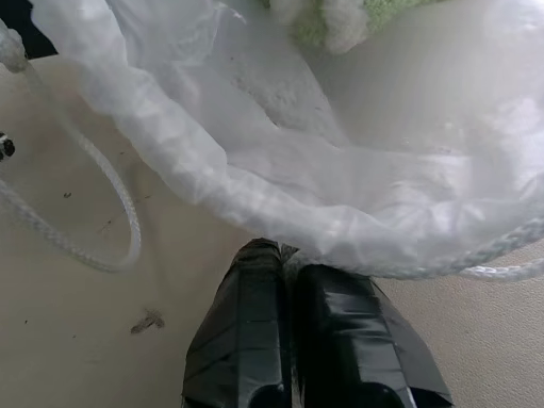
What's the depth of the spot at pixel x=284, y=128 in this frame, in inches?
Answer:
Roughly 4.6 in.
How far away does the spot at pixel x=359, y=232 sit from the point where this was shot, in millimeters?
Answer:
It's about 72 mm away.
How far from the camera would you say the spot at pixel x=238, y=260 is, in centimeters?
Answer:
It's about 7.4 cm away.
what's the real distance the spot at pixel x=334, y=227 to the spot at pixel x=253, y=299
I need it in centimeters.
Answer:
Straight line: 1.9 cm.
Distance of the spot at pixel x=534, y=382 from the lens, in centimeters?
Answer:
The camera is 10.4 cm from the spot at pixel x=534, y=382.
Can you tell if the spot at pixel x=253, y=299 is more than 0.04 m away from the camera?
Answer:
Yes
